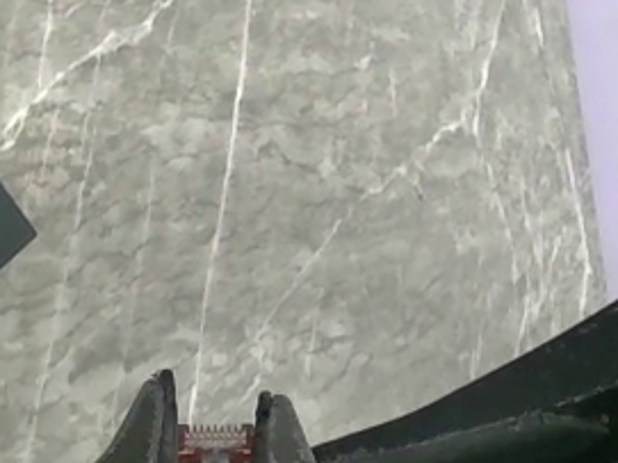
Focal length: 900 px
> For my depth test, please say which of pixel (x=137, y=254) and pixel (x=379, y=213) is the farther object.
pixel (x=379, y=213)
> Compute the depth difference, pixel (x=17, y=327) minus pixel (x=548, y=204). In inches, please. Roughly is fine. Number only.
-14
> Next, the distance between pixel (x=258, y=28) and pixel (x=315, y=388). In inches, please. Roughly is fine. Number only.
7
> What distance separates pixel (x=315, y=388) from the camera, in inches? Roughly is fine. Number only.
18
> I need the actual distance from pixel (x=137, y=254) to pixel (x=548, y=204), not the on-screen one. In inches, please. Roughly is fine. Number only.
16
